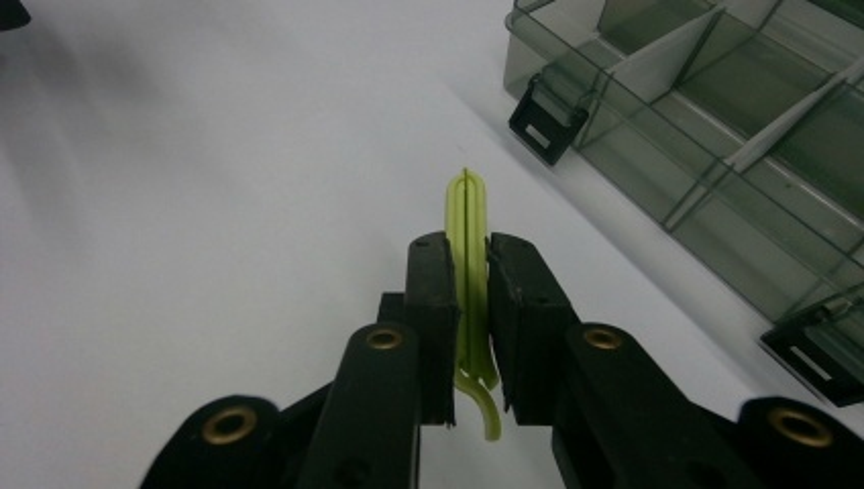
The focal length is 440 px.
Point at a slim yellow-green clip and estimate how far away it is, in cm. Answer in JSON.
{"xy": [475, 382], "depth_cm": 8.9}
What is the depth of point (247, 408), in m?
0.061
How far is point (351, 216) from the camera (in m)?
0.172
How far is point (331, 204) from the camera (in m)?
0.175
